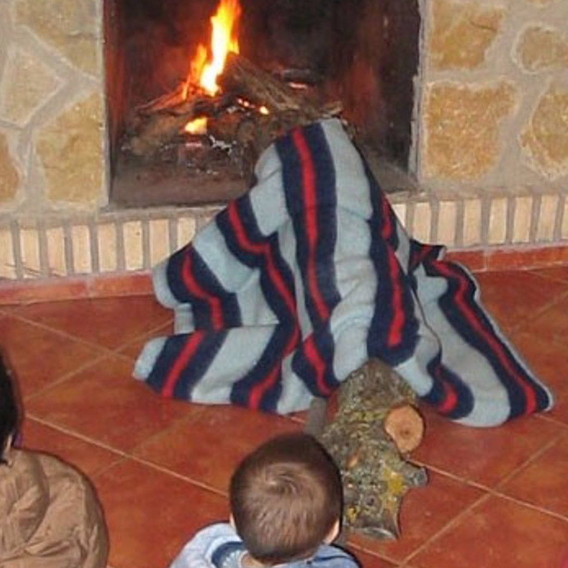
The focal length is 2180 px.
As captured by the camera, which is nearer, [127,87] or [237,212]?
[237,212]

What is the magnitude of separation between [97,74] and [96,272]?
46 centimetres

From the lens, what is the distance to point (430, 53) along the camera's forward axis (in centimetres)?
439

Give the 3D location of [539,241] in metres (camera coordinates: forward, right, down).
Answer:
(4.71, 0.55, -0.09)

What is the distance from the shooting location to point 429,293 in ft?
14.0

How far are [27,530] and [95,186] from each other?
1.71m

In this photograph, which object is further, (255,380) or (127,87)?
(127,87)

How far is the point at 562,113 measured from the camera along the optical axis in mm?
4545

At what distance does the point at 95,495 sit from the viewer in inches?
133

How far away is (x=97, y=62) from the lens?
4217 mm

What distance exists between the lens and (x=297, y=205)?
13.3 ft

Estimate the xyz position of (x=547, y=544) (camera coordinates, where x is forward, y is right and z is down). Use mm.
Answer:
(3298, 398, 393)

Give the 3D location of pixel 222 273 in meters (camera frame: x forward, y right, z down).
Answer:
(4.22, -0.12, -0.02)

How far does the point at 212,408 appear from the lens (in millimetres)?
3852

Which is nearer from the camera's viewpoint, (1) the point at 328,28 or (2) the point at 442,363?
(2) the point at 442,363

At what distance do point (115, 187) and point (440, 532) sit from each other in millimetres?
1428

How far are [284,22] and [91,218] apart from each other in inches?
31.5

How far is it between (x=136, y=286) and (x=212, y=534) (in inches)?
71.7

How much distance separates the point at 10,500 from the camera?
2.67 metres

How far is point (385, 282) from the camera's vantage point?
3.84 m

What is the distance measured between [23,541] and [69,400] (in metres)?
1.13
